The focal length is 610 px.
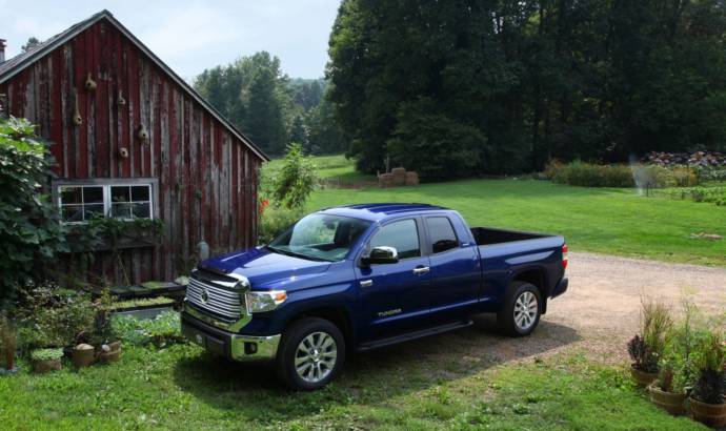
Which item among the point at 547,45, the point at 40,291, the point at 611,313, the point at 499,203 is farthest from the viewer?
the point at 547,45

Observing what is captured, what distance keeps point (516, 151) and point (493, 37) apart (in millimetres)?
8693

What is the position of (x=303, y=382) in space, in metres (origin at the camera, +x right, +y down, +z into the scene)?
(-0.63, 1.78, 6.54)

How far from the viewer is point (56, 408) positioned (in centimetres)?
580

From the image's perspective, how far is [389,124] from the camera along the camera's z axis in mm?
48219

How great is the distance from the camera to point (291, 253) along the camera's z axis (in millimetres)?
7508

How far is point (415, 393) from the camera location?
21.9 ft

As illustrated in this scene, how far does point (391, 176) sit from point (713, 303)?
28800 millimetres

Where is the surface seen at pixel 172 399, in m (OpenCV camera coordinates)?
(-1.92, 1.86, 6.16)

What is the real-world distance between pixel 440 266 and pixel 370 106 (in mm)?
39793

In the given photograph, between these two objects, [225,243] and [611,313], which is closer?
[611,313]

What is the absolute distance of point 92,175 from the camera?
11602mm

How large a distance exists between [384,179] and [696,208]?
65.2 ft

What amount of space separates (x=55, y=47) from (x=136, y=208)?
3.29m

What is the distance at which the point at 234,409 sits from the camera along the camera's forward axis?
19.9 feet

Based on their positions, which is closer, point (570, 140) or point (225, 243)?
point (225, 243)

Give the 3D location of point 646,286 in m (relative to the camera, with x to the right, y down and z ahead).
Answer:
(5.77, 1.45, 12.46)

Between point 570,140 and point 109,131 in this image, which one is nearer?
point 109,131

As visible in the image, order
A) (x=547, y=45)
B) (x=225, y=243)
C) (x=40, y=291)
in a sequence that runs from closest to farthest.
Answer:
(x=40, y=291) → (x=225, y=243) → (x=547, y=45)

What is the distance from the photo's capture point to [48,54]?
36.2 feet

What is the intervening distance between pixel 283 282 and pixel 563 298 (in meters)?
6.94

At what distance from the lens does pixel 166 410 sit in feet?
19.4

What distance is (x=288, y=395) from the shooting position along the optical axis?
6.45 metres
